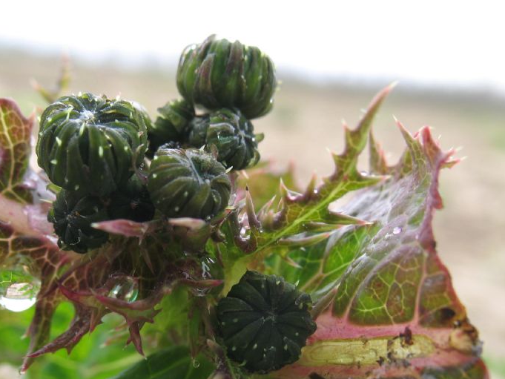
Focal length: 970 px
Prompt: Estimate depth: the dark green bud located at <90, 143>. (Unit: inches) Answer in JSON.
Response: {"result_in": 3.0}

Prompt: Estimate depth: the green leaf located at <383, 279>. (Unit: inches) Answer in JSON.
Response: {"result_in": 3.2}

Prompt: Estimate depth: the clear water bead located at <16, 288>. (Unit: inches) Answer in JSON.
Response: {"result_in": 3.5}

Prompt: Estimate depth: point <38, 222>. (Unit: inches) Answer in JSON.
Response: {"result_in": 3.5}

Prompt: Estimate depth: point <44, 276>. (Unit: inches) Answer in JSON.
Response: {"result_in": 3.5}

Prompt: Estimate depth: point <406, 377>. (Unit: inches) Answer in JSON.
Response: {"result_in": 3.2}

